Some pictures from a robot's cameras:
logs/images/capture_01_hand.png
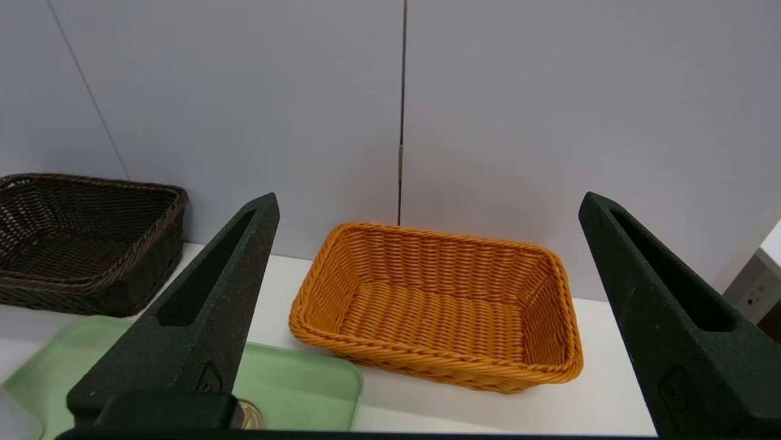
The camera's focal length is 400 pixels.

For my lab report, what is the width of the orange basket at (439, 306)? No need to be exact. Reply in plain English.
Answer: Best guess: 0.18 m.
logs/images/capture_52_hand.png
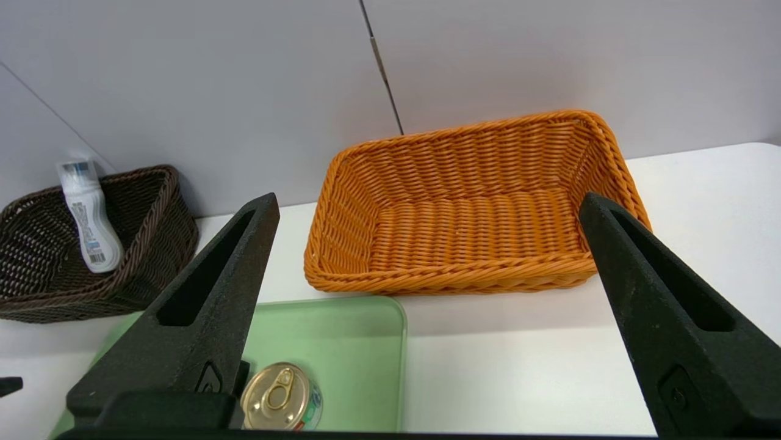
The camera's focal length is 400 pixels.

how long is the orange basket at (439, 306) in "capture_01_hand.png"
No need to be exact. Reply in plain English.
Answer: 0.30 m or so.
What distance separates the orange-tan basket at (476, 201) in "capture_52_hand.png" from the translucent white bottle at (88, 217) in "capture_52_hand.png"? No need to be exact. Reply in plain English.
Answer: It's about 0.50 m.
